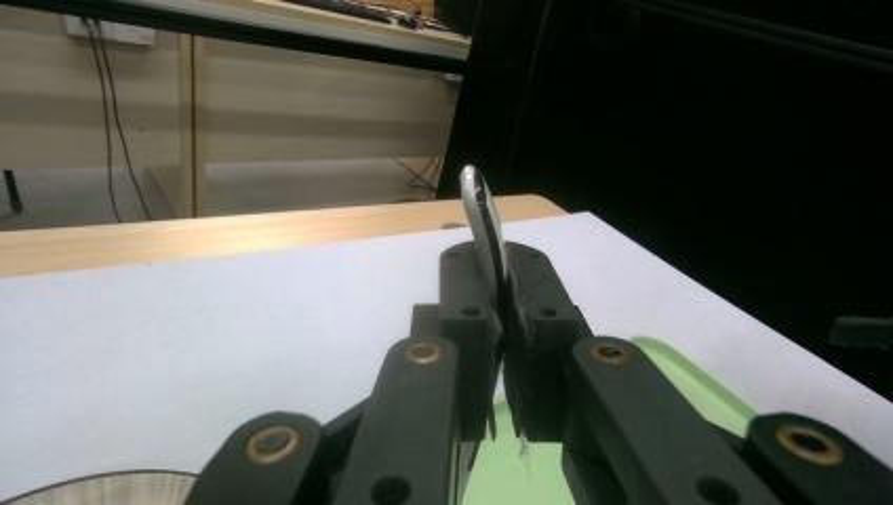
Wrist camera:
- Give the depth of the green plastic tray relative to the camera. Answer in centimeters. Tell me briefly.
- Approximately 29.0 cm.
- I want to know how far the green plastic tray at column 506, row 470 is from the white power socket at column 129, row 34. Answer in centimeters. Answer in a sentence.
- I get 131.8 cm.
